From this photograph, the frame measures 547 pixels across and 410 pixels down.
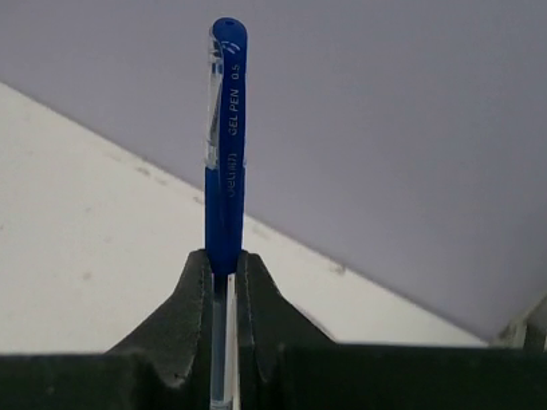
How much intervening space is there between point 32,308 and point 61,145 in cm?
21.4

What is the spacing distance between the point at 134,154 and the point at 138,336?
51.8 cm

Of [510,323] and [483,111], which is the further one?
[510,323]

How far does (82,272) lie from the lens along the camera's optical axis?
45.5 cm

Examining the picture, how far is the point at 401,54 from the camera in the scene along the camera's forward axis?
393 mm

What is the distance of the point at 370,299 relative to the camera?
510 millimetres

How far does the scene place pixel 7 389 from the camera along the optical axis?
32mm

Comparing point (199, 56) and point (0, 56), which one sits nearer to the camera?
point (199, 56)

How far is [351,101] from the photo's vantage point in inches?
16.97

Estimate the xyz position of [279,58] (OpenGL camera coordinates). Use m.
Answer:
(0.005, 0.123, -0.437)

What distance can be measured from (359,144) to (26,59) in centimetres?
39.6

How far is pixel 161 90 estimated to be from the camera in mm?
513

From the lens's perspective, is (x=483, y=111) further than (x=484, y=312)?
No

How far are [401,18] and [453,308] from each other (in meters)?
0.27

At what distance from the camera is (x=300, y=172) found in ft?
1.62

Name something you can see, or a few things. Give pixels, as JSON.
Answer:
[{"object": "blue gel pen", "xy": [225, 127]}]

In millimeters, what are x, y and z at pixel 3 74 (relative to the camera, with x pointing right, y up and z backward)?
(-330, 160, -611)

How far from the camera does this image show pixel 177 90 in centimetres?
50.4
